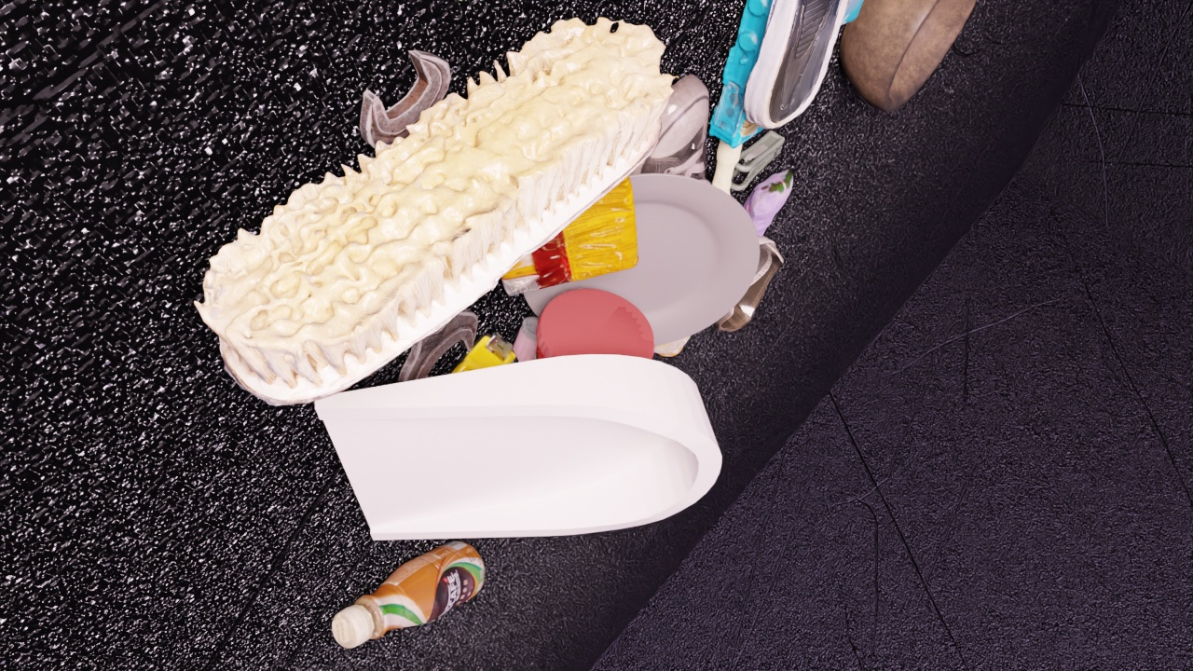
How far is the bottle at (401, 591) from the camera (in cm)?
79.0
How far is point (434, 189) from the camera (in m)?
0.39
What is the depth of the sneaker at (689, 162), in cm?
67.6
